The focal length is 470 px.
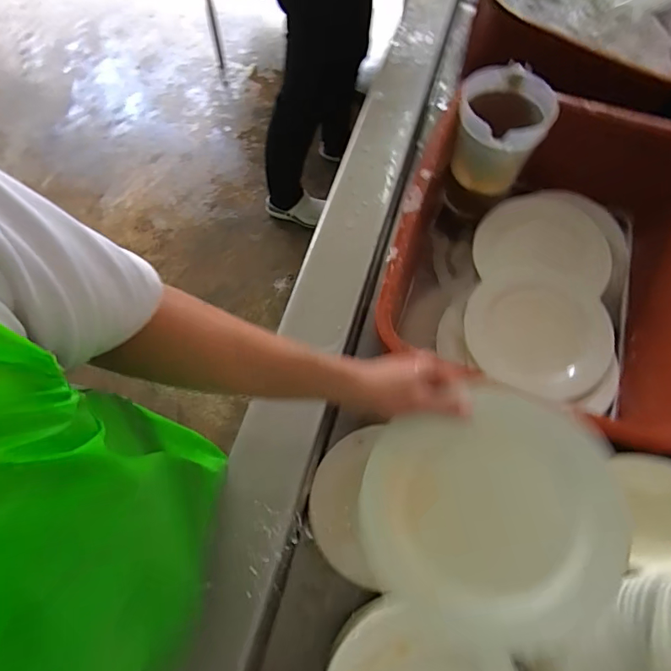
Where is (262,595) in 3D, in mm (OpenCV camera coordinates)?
(-84, 298, 535)

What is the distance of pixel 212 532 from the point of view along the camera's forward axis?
1.807ft

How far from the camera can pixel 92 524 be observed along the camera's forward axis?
222mm

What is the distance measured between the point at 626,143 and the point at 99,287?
84.3 cm

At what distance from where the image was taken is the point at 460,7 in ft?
3.956

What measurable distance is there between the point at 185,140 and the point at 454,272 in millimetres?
1432

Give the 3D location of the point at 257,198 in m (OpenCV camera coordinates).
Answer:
(-0.285, -0.501, 1.734)

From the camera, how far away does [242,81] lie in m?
1.988

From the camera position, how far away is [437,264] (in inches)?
33.95

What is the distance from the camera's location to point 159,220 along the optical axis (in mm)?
1687

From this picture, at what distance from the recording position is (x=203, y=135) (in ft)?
6.074

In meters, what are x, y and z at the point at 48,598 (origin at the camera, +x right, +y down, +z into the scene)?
(-0.121, 0.111, 0.197)

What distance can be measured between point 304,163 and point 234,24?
0.847 metres

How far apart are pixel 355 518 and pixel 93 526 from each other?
1.822ft

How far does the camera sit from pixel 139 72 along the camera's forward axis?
1.946m

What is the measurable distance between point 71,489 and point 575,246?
861 millimetres

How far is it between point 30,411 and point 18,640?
3.49 inches

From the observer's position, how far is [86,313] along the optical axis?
296 millimetres

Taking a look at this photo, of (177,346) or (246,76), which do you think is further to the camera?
(246,76)

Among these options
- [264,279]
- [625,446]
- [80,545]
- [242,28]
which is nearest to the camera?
[80,545]

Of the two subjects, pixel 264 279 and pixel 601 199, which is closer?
pixel 601 199

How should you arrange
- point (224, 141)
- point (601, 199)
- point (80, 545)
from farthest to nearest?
point (224, 141) > point (601, 199) > point (80, 545)
